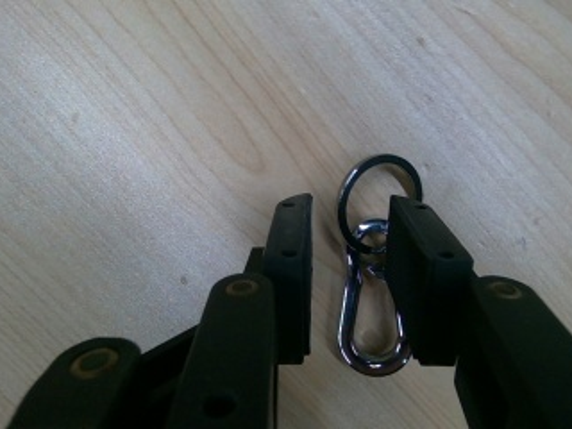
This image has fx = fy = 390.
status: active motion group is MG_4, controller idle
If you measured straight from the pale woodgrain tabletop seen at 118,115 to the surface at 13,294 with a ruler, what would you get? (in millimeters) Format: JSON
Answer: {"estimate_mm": 61}
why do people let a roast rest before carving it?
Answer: resting helps the meat hold on to its juices when it's cut.
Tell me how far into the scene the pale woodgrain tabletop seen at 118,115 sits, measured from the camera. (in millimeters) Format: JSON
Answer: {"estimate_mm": 114}
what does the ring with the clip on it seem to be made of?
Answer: shiny metal
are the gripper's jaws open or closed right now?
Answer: the jaws are open, with a gap between them.
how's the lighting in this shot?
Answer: rather dim, with a soft sheen on the left
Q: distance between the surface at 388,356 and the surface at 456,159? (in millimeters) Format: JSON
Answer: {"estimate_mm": 66}
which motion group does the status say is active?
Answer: the active motion group is MG_4.
